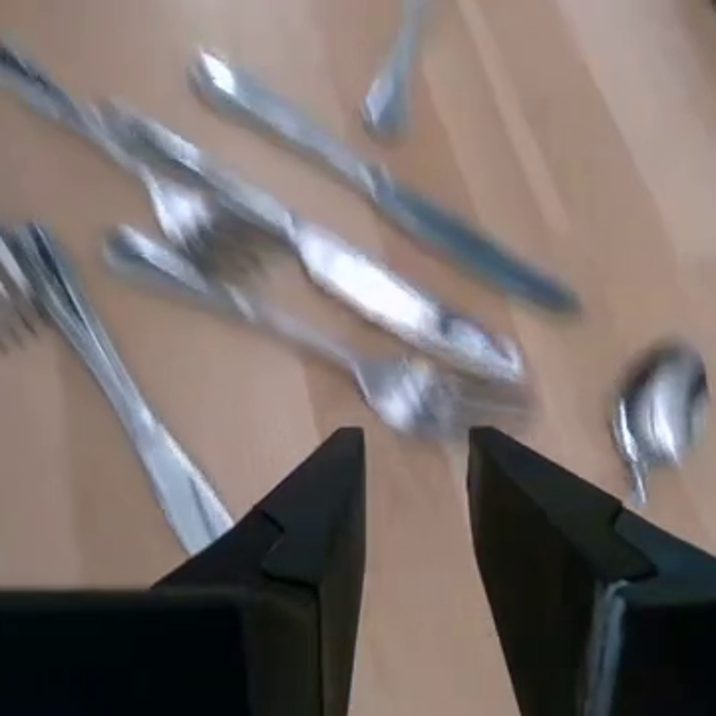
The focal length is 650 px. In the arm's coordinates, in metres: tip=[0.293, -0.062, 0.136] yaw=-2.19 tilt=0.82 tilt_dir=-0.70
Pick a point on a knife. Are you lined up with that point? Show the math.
Knife: at (233, 92)
Going straight down, the gripper lands at: (348, 574)
Error right in the picture ≈ -0.058 m
Error up in the picture ≈ 0.218 m
Picture right, in the arm's axes = (cos(yaw), sin(yaw)) = (cos(-2.19), sin(-2.19)) = (-0.580, -0.814)
Picture up, in the arm's axes = (-sin(yaw), cos(yaw)) = (0.814, -0.580)
Move = error right × picture right + error up × picture up = -0.058 × (-0.580, -0.814) + 0.218 × (0.814, -0.580) = (0.211, -0.079) m
Target = tip + move = (0.293, -0.062) + (0.211, -0.079) = (0.504, -0.141) m
Length of the move = √(0.211² + (-0.079)²) = 0.225 m
Lined up (within 0.02 m)? 0.225 ≥ 0.02, so no
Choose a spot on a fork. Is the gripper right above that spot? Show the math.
Fork: at (428, 400)
Going straight down, the gripper lands at: (348, 574)
Error right in the picture ≈ 0.032 m
Error up in the picture ≈ 0.067 m
Picture right, in the arm's axes = (cos(yaw), sin(yaw)) = (cos(-2.19), sin(-2.19)) = (-0.580, -0.814)
Picture up, in the arm's axes = (-sin(yaw), cos(yaw)) = (0.814, -0.580)
Move = error right × picture right + error up × picture up = 0.032 × (-0.580, -0.814) + 0.067 × (0.814, -0.580) = (0.036, -0.065) m
Target = tip + move = (0.293, -0.062) + (0.036, -0.065) = (0.329, -0.127) m
Length of the move = √(0.036² + (-0.065)²) = 0.074 m
Lined up (within 0.02 m)? 0.074 ≥ 0.02, so no
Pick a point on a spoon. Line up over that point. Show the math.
Spoon: at (659, 418)
Going straight down, the gripper lands at: (348, 574)
Error right in the picture ≈ 0.130 m
Error up in the picture ≈ 0.063 m
Picture right, in the arm's axes = (cos(yaw), sin(yaw)) = (cos(-2.19), sin(-2.19)) = (-0.580, -0.814)
Picture up, in the arm's axes = (-sin(yaw), cos(yaw)) = (0.814, -0.580)
Move = error right × picture right + error up × picture up = 0.130 × (-0.580, -0.814) + 0.063 × (0.814, -0.580) = (-0.024, -0.142) m
Target = tip + move = (0.293, -0.062) + (-0.024, -0.142) = (0.269, -0.204) m
Length of the move = √((-0.024)² + (-0.142)²) = 0.144 m
Lined up before the move (within 0.02 m)? 0.144 ≥ 0.02, so no
